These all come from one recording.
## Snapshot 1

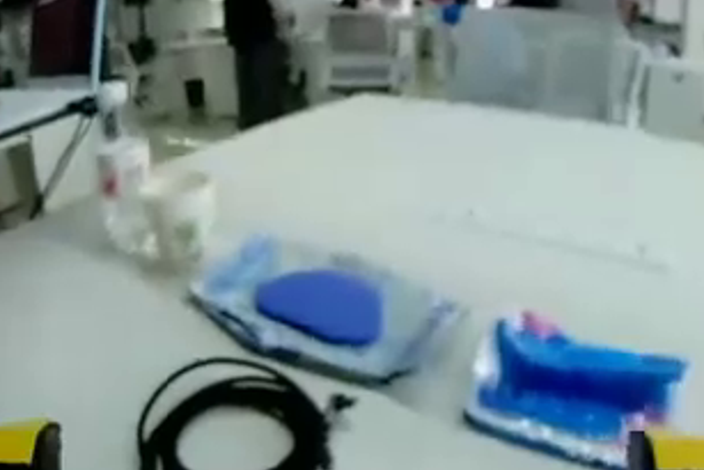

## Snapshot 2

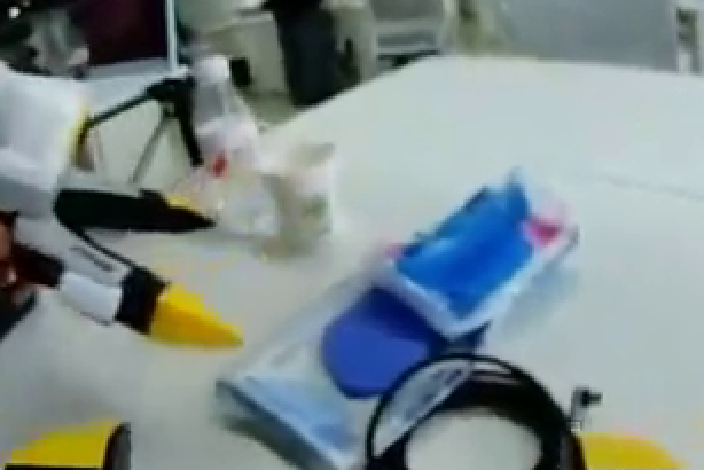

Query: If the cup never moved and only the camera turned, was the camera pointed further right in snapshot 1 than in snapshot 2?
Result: yes
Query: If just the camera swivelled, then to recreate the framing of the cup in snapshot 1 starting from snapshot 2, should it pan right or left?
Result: right
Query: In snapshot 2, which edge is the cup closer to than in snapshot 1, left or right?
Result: right
